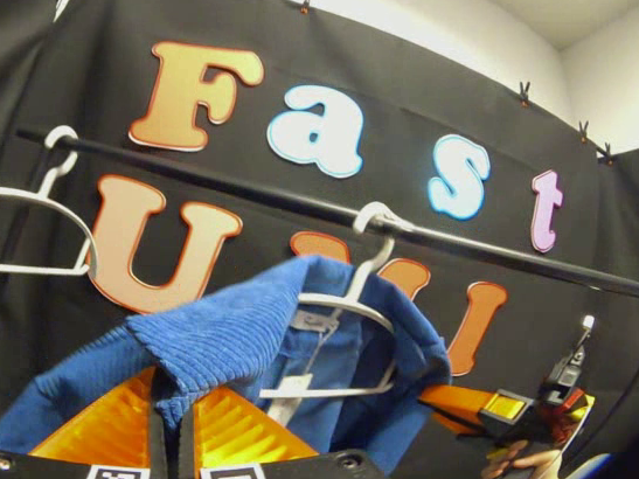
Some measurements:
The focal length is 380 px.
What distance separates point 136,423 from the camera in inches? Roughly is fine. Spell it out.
Four inches.
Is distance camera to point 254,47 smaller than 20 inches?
No.
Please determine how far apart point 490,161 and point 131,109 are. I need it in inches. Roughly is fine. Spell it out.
Thirty-seven inches.
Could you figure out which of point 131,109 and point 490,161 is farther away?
Point 490,161.
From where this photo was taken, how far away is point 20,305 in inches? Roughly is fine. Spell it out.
Twenty-eight inches.
